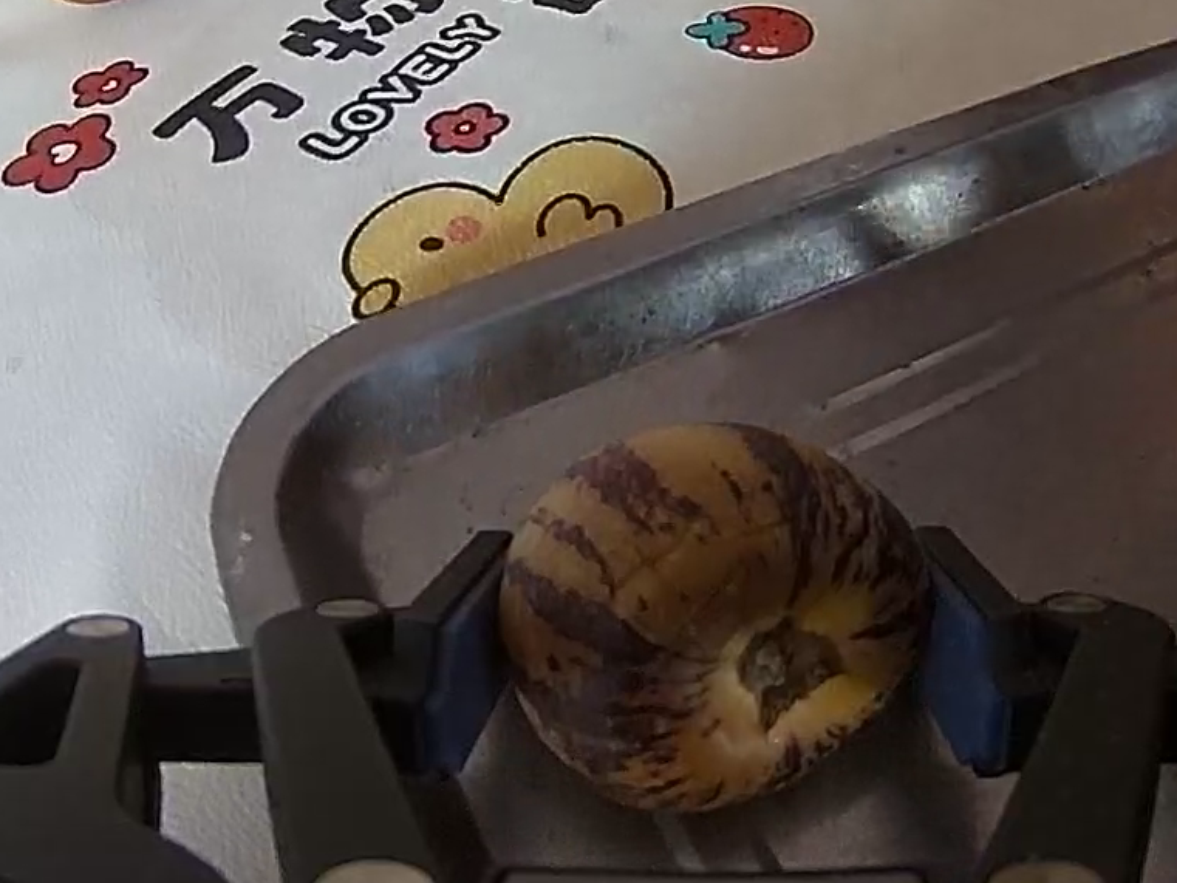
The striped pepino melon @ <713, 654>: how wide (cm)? 4.8
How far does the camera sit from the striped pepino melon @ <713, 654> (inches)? 4.7
